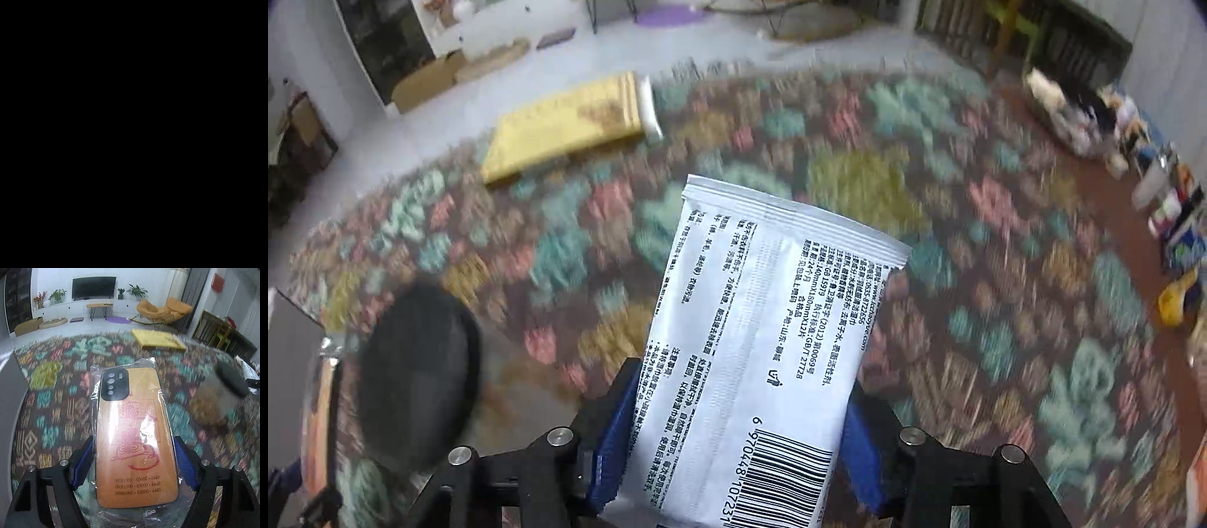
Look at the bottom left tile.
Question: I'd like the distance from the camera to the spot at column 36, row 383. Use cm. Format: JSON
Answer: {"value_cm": 22.2}

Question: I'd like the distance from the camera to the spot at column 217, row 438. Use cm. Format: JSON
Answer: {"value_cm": 20.3}

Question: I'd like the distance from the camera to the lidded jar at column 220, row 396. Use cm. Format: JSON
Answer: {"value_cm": 18.5}

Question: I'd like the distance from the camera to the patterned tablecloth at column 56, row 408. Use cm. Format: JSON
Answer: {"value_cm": 19.6}

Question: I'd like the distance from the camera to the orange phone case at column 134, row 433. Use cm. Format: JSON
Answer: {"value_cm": 10.9}

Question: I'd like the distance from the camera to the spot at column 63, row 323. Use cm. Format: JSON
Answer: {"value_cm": 181.3}

